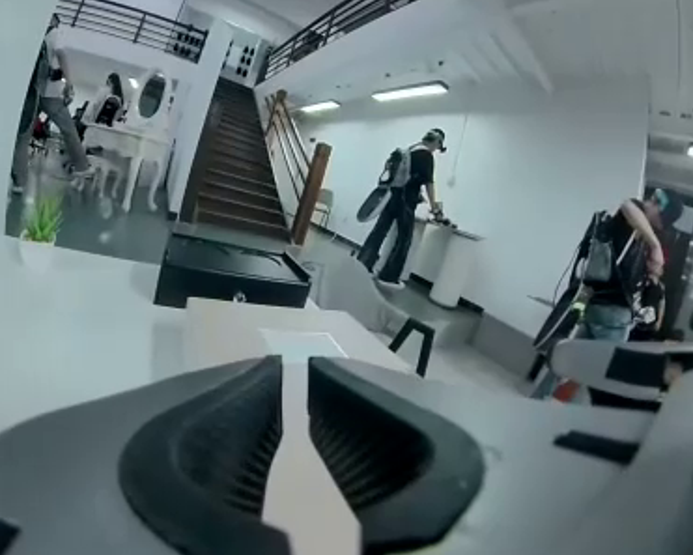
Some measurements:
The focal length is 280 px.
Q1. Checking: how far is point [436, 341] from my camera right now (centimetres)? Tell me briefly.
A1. 264 cm, roughly.

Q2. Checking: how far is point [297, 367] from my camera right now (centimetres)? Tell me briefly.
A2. 29 cm, roughly.

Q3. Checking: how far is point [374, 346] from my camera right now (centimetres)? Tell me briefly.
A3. 38 cm, roughly.

